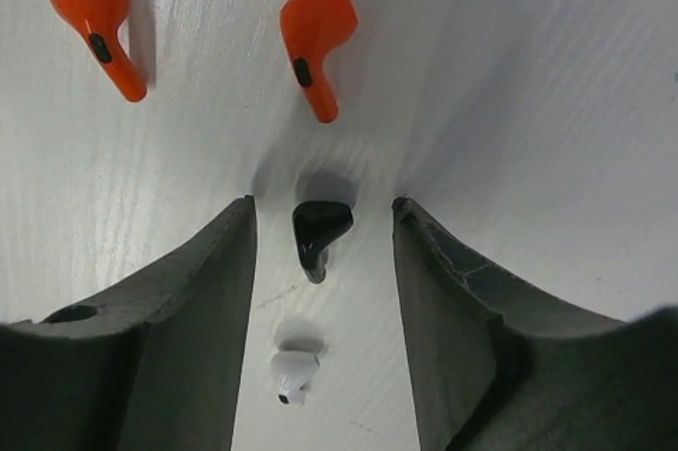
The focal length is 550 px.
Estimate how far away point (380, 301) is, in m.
0.174
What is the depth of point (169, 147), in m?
0.147
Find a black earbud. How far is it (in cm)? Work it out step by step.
Location: (320, 229)
Endpoints: (299, 262), (331, 201)
Apparent span = √((331 − 299)² + (262 − 201)²) = 69 px
Actual span ≈ 1.9 cm
Depth = focal length × actual span ÷ apparent span = 550 × 1.9 ÷ 69 = 15.1 cm
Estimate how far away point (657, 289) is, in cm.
16.2
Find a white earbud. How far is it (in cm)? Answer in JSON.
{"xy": [293, 372], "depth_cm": 18.8}
